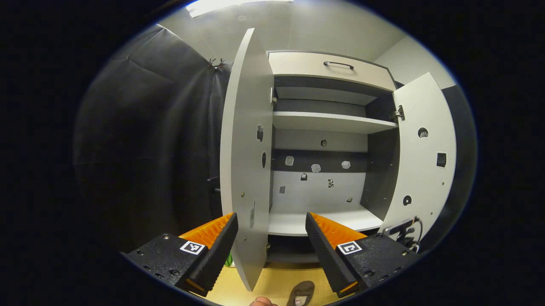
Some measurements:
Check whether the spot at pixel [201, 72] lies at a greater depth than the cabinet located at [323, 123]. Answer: yep
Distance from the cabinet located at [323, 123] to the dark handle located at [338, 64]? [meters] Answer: 0.288 m
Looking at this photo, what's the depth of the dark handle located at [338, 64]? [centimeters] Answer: 36.9 cm
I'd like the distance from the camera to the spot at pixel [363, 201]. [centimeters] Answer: 59.1 cm
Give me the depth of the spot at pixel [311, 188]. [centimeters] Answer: 63.1 cm
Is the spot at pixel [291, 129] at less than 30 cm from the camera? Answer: nope
